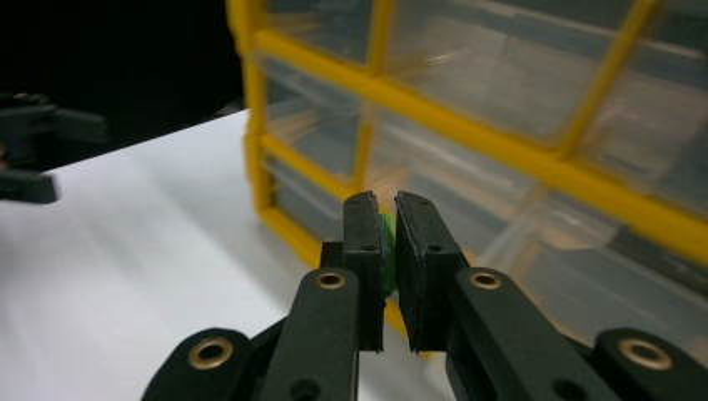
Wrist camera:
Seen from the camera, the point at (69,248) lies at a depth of 371mm.
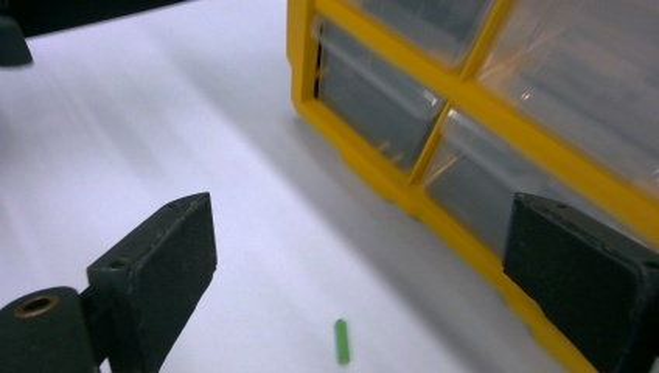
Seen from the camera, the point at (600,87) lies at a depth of 138mm.
